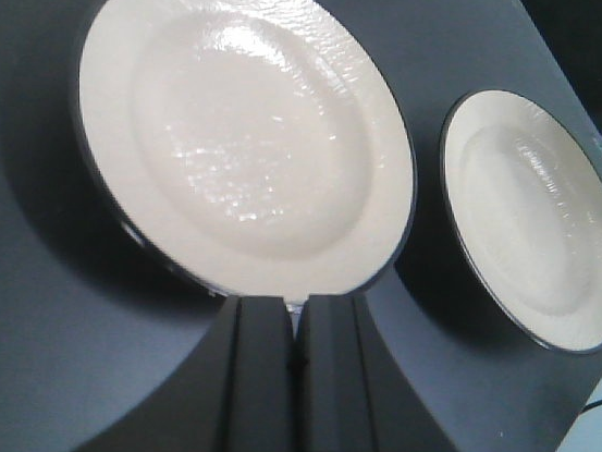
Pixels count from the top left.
Depth to the point at x=428, y=251, please. (in cm) Digits only.
42.9

Depth to the point at x=424, y=277, please. (in cm) Digits only.
41.7

Depth to the point at x=260, y=192, please. (in cm) Digits only.
31.4

Depth to the point at x=488, y=319, please. (in cm) Digits only.
43.9

Depth to the point at x=293, y=265, please. (in cm) Digits only.
28.6

Depth to the point at x=185, y=428, please. (in cm) Digits only.
7.3

So how far away from us is the point at x=223, y=187 in this picture (cm)? Digits only.
30.2

If you measured straight from the point at x=223, y=187 to the point at x=260, y=192 with a ruler, what would you get (cm)? Digits only.
2.4

